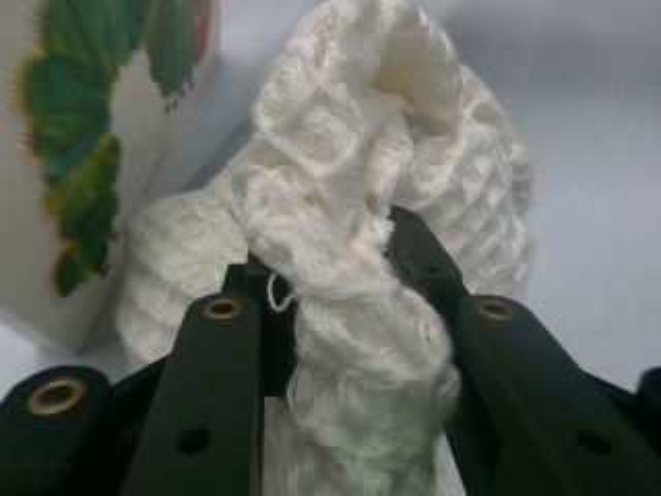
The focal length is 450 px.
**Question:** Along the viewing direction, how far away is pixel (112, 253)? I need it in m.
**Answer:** Close to 0.170 metres.

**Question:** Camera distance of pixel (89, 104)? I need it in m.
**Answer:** Pixel (89, 104) sits about 0.132 metres away.

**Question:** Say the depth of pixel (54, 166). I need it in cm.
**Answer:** Looks like 12.3 centimetres.

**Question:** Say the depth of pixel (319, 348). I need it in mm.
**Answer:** It's roughly 78 millimetres from the lens.

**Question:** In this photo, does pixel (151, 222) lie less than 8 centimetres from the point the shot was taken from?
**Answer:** No

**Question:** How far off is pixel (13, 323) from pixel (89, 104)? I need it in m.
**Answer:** I get 0.071 metres.

